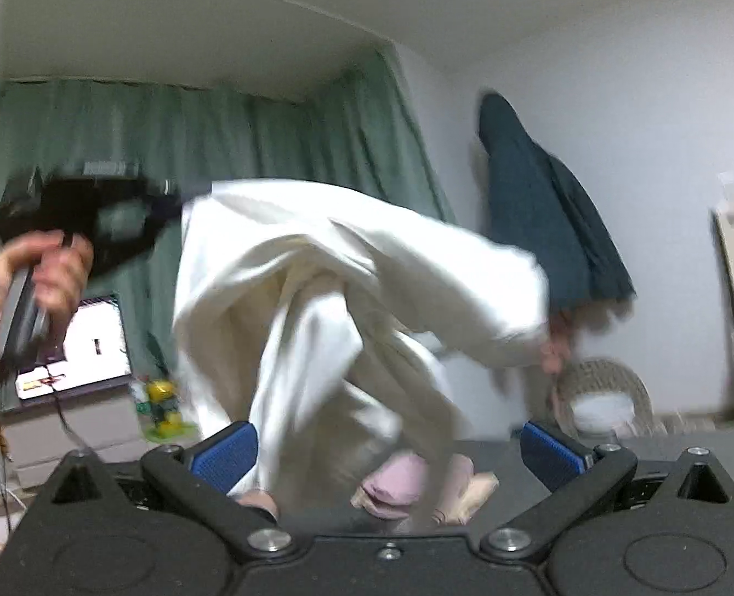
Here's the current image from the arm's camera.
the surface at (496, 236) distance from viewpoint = 1.36 m
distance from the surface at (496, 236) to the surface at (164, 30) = 1.46 m
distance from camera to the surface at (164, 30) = 1.14 m
